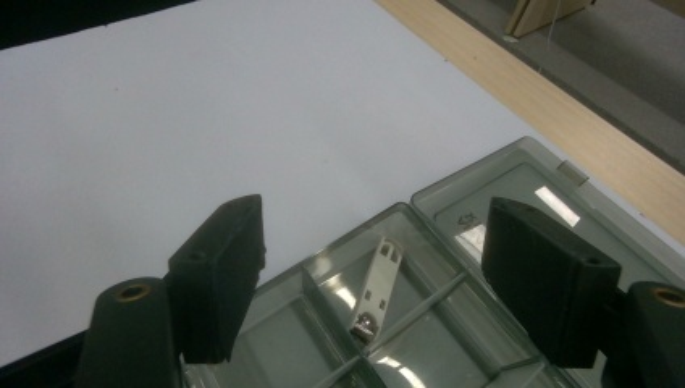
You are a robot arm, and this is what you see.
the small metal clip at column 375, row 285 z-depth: 0.179 meters
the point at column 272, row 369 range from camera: 0.176 meters
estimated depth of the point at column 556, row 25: 1.593 meters
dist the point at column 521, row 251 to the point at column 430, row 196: 0.126 meters
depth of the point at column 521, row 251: 0.083 meters
